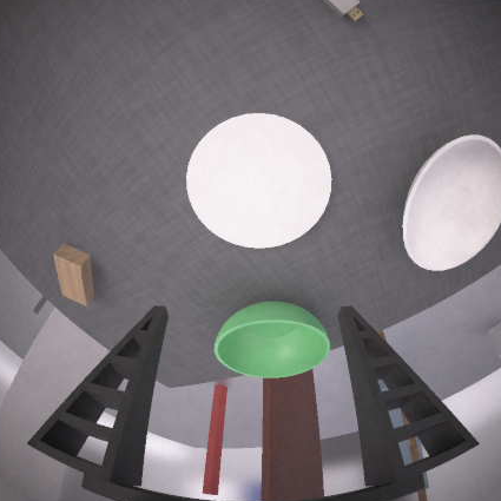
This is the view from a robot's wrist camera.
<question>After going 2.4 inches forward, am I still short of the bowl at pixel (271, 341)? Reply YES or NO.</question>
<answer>YES</answer>
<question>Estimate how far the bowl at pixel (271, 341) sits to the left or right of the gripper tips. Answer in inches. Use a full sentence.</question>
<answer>The lateral offset of the bowl at pixel (271, 341) from the gripper fingertips is 0.7 inches to the right.</answer>
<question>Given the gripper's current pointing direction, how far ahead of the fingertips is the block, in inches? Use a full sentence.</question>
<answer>In the gripper's forward direction, the gap from the tips to the block measures 2.9 inches.</answer>
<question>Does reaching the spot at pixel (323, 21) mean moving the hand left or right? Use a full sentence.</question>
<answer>Relative to my fingers, the spot at pixel (323, 21) is on my right.</answer>
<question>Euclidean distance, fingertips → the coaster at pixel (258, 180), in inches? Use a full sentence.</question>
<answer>Right now, the coaster is 3.4 inches from the gripper tips.</answer>
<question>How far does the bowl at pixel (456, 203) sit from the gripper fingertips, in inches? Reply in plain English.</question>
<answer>Distance from the fingertips to the bowl at pixel (456, 203): 7.1 inches.</answer>
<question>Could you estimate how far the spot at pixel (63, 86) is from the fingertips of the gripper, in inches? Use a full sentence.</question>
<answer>The distance from the fingertips to the spot at pixel (63, 86) is 7.6 inches.</answer>
